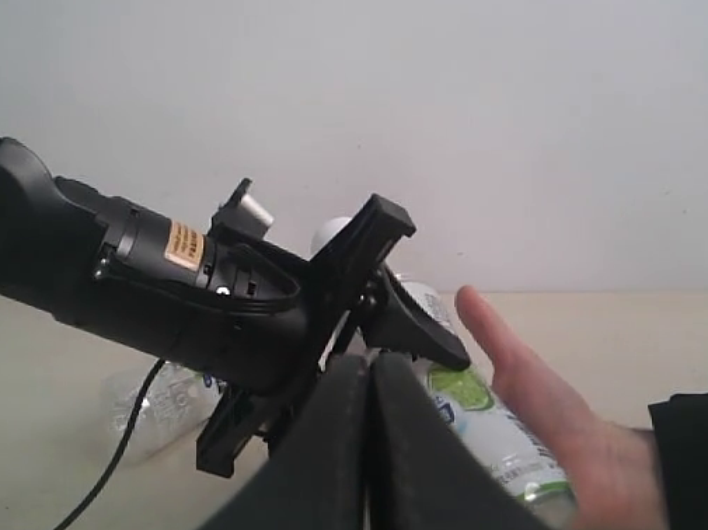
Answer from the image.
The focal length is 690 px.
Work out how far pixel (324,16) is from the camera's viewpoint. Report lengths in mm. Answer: 645
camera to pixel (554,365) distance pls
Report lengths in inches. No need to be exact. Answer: 23
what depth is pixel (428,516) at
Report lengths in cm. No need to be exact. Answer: 7
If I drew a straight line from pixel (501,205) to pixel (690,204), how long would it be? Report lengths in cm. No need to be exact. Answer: 17
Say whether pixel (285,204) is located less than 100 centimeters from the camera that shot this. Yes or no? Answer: yes
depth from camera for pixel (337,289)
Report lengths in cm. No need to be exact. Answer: 32
